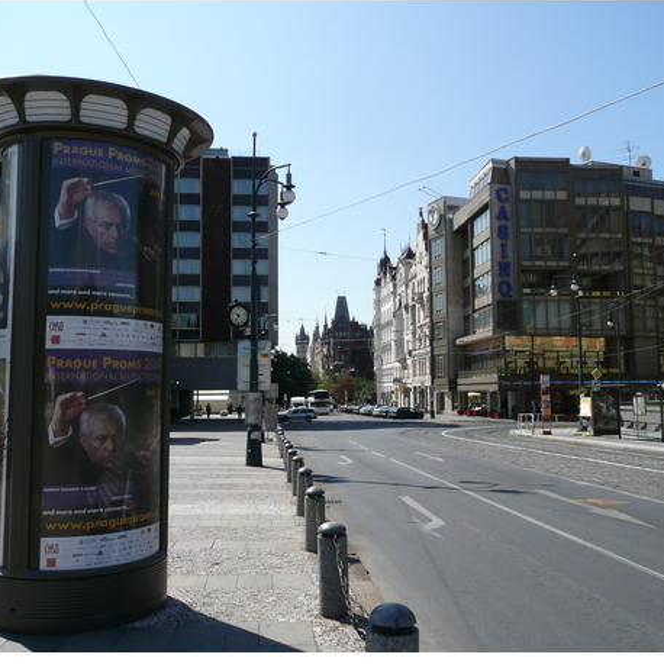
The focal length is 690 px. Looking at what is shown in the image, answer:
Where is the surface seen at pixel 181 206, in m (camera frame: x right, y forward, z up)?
(-13.34, 62.08, 11.17)

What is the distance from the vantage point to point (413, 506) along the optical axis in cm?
1234

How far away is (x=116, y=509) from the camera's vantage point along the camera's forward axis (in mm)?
5715

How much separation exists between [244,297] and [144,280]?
57068mm

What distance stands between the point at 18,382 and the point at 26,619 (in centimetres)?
185

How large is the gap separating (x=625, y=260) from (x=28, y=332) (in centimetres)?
6951

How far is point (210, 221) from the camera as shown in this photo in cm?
6216

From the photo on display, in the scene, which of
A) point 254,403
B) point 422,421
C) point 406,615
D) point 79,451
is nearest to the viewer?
point 406,615

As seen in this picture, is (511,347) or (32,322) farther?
(511,347)

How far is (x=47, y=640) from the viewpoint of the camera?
5381 millimetres

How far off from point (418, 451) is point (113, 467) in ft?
68.6

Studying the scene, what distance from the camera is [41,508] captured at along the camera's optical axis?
554 centimetres

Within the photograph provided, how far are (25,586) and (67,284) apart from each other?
2.38 meters

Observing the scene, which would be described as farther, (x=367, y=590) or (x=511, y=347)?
(x=511, y=347)

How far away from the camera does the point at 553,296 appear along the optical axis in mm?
65300

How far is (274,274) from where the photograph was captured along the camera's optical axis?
77.4m

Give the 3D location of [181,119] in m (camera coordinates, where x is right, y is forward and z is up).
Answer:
(-1.36, 6.31, 1.93)

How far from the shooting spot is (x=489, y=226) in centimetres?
6601

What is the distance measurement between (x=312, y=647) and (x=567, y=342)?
211 ft

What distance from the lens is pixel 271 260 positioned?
7514 cm

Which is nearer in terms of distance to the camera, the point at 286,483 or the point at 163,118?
the point at 163,118

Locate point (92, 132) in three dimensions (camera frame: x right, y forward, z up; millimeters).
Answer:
(-1991, 5811, 1656)

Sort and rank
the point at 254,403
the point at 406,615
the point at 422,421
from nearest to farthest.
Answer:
the point at 406,615 → the point at 254,403 → the point at 422,421
